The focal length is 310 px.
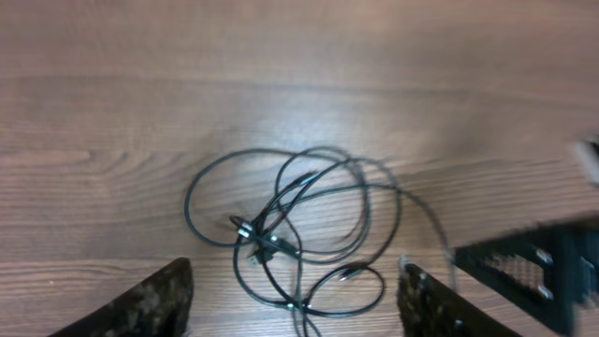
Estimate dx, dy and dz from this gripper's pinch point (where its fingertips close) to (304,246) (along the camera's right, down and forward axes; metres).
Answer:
(0.006, 0.064, 0.287)

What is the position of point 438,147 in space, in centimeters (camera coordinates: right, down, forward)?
(19.1, -3.0, 42.1)

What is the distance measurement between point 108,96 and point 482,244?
15.98 inches

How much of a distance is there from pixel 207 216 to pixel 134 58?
0.677 feet

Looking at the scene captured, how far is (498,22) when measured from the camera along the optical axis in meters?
0.448

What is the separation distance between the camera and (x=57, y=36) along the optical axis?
34.3cm

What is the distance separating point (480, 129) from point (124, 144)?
47.1 cm

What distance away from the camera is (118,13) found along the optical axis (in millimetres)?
356

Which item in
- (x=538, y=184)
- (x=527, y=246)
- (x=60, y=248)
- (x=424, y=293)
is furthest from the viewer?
(x=538, y=184)

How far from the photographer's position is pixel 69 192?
1.109ft

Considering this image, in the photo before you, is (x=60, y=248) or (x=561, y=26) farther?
(x=561, y=26)

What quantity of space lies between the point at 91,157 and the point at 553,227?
1.402 ft

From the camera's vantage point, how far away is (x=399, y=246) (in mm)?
404

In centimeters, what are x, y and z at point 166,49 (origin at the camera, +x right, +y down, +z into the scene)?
(-16.2, -14.4, 36.4)

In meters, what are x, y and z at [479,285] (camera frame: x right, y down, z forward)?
(0.251, 0.163, 0.423)

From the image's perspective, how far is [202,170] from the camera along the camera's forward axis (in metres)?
0.364

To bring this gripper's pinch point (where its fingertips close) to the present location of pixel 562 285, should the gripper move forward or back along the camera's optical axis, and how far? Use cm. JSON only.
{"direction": "forward", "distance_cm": 8.2}

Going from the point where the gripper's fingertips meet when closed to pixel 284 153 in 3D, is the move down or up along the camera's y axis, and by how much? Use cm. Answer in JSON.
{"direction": "up", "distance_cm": 5.4}

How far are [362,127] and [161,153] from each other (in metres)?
0.253

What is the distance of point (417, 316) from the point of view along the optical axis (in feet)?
0.270

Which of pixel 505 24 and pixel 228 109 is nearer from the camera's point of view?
pixel 228 109

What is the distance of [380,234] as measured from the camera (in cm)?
40.0

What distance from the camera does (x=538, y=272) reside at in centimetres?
19.5

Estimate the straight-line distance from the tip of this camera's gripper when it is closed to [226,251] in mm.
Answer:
292

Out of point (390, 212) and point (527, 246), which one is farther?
point (390, 212)

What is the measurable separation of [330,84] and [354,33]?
8.0 cm

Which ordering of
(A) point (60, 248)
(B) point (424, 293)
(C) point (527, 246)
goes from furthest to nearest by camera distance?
1. (A) point (60, 248)
2. (C) point (527, 246)
3. (B) point (424, 293)
